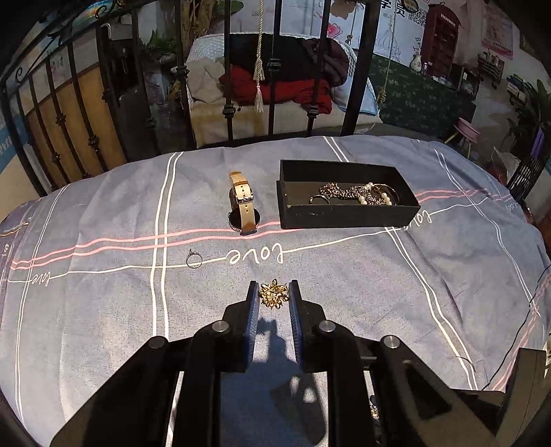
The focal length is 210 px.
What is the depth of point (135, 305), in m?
0.180
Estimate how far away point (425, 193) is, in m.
0.307
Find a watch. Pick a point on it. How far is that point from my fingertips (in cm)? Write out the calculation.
Where the fingertips would meet: pixel (274, 287), depth ≈ 13.1 cm
Watch: pixel (243, 216), depth ≈ 24.0 cm
Forward = object depth - fingertip depth = 24.0 - 13.1 = 10.9 cm
Right of the fingertips ≈ -3.5 cm
Down from the fingertips ≈ -5.3 cm
Distance = sqrt(forward^2 + right^2 + down^2) = sqrt(10.9^2 + (-3.5)^2 + (-5.3)^2) = 12.6 cm
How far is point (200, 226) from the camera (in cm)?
25.4
